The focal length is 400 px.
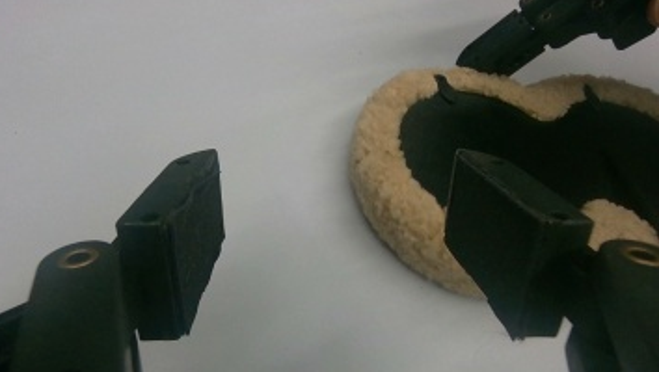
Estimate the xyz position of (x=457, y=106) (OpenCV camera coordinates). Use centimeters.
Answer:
(6.8, -4.2, 22.1)

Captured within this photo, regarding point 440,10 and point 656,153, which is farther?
point 440,10

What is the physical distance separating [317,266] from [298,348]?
0.035 meters

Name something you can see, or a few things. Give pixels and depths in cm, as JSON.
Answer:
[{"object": "fleece", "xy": [391, 177], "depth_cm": 18.4}]

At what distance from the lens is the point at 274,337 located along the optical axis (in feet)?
0.483

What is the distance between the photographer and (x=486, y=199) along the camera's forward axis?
0.092 m

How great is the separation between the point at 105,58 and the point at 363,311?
0.194 m

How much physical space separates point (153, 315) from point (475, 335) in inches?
5.29

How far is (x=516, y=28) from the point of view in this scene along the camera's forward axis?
0.236 meters

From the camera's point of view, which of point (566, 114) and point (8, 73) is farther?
point (566, 114)

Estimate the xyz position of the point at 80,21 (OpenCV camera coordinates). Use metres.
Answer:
(-0.150, -0.099, 0.236)

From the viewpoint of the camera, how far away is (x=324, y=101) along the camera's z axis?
23.4 centimetres

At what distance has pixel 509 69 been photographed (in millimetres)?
246

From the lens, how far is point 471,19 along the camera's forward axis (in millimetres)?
332

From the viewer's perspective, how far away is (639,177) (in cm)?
20.6

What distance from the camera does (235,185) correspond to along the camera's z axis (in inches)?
7.30

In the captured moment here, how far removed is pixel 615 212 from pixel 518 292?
0.146m

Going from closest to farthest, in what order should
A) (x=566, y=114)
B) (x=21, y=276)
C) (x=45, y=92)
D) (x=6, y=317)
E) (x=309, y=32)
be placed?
1. (x=6, y=317)
2. (x=21, y=276)
3. (x=45, y=92)
4. (x=566, y=114)
5. (x=309, y=32)
